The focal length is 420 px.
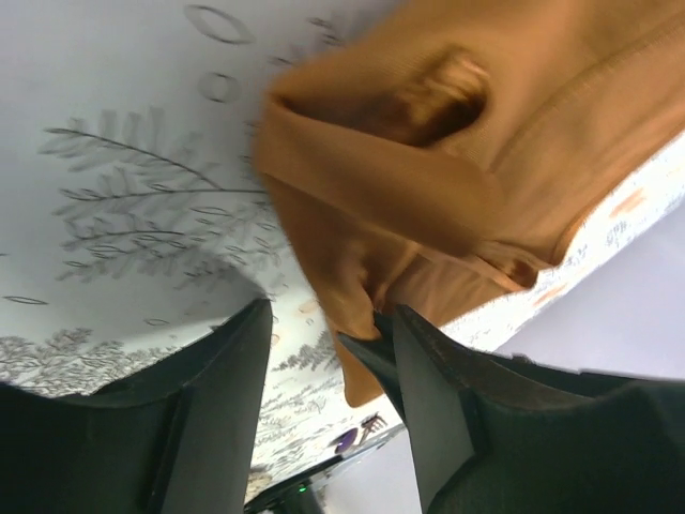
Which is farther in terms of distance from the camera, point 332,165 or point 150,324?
point 150,324

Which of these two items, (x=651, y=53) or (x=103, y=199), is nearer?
(x=103, y=199)

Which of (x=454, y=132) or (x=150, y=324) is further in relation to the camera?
(x=150, y=324)

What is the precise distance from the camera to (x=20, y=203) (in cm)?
7.5

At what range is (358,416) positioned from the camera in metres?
0.44

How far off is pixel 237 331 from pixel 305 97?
0.06m

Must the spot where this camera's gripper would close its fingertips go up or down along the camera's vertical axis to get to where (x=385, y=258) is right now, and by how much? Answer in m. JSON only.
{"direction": "up", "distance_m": 0.019}

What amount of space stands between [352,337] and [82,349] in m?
0.10

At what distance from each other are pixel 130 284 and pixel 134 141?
4.3cm

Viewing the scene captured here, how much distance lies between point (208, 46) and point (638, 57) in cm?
15.8

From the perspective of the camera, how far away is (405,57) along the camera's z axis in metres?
0.08

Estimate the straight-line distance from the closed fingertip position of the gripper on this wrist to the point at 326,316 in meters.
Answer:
0.02

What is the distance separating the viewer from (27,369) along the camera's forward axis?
0.11 metres

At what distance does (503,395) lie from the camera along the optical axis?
0.07 m

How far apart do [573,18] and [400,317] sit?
3.75 inches

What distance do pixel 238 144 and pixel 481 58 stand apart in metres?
0.05

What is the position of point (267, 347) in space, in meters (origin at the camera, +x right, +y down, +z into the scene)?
(-0.023, 0.029, 0.142)

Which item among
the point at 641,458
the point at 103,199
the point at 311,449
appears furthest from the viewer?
the point at 311,449

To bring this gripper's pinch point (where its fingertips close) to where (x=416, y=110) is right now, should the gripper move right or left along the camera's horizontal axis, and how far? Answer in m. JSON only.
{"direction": "right", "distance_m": 0.020}

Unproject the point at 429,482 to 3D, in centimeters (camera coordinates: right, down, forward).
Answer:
(2.1, 4.8, 9.1)

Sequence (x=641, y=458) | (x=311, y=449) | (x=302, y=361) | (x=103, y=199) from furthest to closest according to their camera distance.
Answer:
(x=311, y=449)
(x=302, y=361)
(x=103, y=199)
(x=641, y=458)

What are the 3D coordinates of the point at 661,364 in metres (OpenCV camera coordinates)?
(0.434, 0.137, 0.549)

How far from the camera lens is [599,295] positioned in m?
0.60

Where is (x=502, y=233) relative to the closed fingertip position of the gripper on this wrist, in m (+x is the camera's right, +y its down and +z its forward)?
(0.092, -0.033, 0.077)

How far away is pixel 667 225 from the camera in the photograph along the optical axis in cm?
55.4

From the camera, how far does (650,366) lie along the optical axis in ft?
1.82

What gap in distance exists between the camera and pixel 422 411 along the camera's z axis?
99 millimetres
